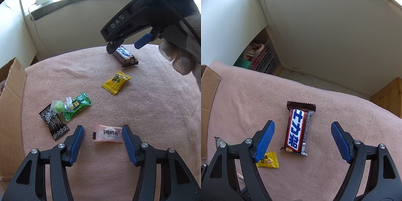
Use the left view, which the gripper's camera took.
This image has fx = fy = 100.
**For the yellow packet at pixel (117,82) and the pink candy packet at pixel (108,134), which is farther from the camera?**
yellow packet

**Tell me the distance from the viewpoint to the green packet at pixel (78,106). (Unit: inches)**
5.3

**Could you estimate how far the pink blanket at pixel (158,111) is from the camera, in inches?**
5.1

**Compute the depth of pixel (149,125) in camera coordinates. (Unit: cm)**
12.1

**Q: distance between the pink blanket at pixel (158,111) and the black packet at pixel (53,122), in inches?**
6.3

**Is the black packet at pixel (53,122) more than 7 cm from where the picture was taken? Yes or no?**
yes

